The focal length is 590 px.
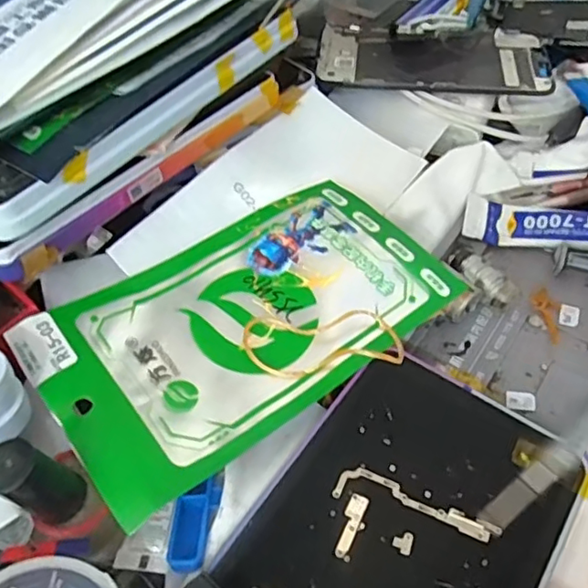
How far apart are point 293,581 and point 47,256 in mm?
161

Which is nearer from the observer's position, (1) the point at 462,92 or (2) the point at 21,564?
(2) the point at 21,564

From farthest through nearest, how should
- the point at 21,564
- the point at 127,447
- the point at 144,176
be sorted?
the point at 144,176 > the point at 127,447 > the point at 21,564

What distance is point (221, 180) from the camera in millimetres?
303

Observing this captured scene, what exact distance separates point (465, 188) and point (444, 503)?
0.591 ft

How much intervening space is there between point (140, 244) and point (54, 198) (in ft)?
0.169

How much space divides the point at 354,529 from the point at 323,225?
143mm

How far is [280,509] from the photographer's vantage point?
22.5cm

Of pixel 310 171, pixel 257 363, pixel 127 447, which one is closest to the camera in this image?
pixel 127 447

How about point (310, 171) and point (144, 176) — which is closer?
point (144, 176)

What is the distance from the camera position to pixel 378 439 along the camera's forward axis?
0.801ft

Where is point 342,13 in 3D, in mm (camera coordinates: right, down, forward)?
(37, -212, 445)

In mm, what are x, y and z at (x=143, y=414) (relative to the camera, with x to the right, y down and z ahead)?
(-57, 46, 229)

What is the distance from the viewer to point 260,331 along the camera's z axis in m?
0.263

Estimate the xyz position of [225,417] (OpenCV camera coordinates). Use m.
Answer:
(-0.027, 0.049, 0.236)

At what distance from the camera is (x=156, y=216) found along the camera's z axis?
0.293 meters

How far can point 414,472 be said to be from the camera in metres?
0.236

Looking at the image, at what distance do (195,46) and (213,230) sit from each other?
9.0 centimetres

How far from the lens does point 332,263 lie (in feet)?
0.925

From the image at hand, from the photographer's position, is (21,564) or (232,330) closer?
(21,564)

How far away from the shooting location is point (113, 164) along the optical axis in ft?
0.858

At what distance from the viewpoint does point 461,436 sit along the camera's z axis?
241 mm

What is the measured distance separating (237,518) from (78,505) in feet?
0.184
